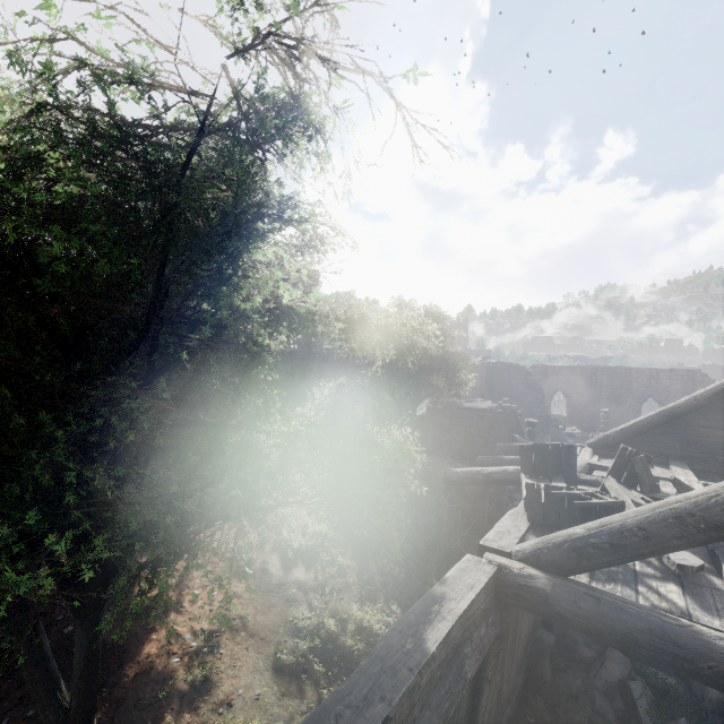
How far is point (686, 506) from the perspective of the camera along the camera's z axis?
332cm

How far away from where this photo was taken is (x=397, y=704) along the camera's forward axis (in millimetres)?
2314

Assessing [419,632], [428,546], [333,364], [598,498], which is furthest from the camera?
[333,364]

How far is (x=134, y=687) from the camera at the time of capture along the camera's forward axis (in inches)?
194

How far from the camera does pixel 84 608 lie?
3.62 metres

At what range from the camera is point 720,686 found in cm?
297

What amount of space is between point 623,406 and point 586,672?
39402 millimetres

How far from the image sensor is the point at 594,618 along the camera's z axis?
3.47 metres

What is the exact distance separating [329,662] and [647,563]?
16.3ft

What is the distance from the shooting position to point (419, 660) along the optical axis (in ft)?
8.70

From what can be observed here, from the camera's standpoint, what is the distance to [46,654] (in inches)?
149

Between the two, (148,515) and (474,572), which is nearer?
(148,515)

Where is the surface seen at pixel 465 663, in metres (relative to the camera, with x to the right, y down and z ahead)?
(0.93, 2.70, 3.24)

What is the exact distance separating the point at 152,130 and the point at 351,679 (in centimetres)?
356

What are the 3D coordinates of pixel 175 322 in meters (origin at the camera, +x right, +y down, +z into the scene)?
(-1.50, -0.31, 2.92)

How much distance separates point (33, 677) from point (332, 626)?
158 inches

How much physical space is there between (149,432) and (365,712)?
9.11 feet

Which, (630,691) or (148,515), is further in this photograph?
(630,691)

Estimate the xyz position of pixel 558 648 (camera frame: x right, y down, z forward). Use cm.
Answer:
(382, 559, 705)

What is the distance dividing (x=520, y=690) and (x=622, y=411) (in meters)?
40.6

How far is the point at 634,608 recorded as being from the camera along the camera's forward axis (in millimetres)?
3395

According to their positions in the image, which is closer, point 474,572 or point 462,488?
point 474,572

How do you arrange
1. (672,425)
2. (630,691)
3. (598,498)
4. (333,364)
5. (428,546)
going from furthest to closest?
(333,364) → (672,425) → (428,546) → (630,691) → (598,498)
